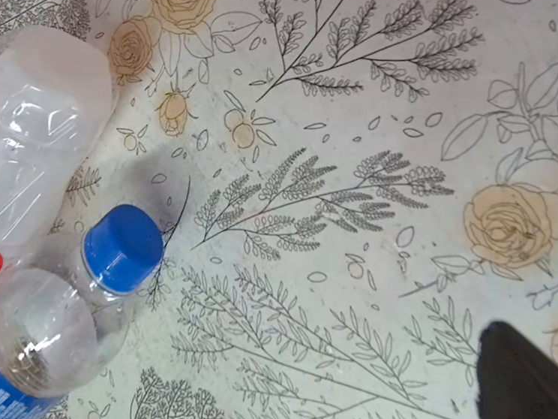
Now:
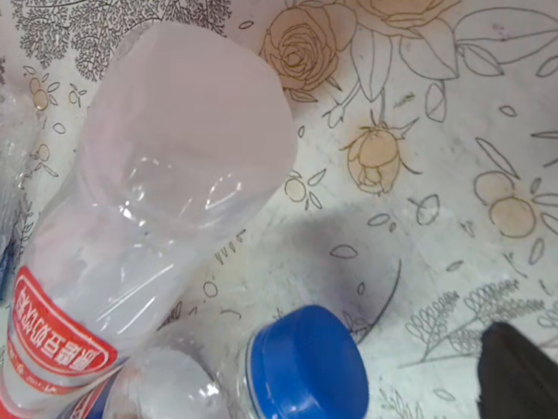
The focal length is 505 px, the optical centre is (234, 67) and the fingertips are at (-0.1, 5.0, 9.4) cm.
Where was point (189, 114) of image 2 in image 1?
[41, 73]
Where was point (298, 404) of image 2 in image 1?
[114, 260]
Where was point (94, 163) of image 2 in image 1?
out of view
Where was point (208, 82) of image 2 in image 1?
[54, 57]
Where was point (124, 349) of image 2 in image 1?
[7, 256]
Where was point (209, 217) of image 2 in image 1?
[54, 136]
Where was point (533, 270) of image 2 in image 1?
[255, 166]
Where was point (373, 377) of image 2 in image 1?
[178, 261]
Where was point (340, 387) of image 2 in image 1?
[138, 247]
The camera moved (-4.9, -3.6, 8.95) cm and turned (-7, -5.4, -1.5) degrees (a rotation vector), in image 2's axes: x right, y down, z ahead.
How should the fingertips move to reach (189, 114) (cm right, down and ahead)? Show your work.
In image 1: (41, 73)
Lens distortion: small
Corrected for the turn = (41, 73) rotated by (7, 5.4, 1.5) degrees = (93, 7)
Shift in y = 7 − 114 = -107 px
Pixels from centre = 7 − 67 = -60 px
Depth = (focal length × move down − pixels from centre × move ahead) / shift = (505 × (-3.6) − (-60) × 8.95) / (-107) = (-1818 − (-537)) / (-107) = -1281 / (-107) = 12.0 cm
Right of the camera = (x − centre x) × depth / focal length = (189 − 234) × 12.0 / 505 = -1.1 cm
Down from the camera = (y − centre y) × depth / focal length = (114 − 67) × 12.0 / 505 = 1.1 cm
Offset = (right, down, depth) − fingertips = (-1.1, 1.1, 12.0) − (-0.1, 5.0, 9.4) = (-1.0, -3.9, 2.6) cm
Between the fingers? no
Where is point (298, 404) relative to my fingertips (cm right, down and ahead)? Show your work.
In image 1: (114, 260)
Lens distortion: small
Corrected for the turn = (114, 260) rotated by (7, 5.4, 1.5) degrees = (163, 187)
Shift in y = 187 − 404 = -217 px
Pixels from centre = 187 − 67 = 120 px
Depth = (focal length × move down − pixels from centre × move ahead) / shift = (505 × (-3.6) − 120 × 8.95) / (-217) = (-1818 − 1074) / (-217) = -2892 / (-217) = 13.3 cm
Right of the camera ≈ 1.7 cm
Down from the camera ≈ 8.3 cm
Offset = (right, down, depth) − fingertips = (1.7, 8.3, 13.3) − (-0.1, 5.0, 9.4) = (1.8, 3.3, 3.9) cm
Between the fingers? no
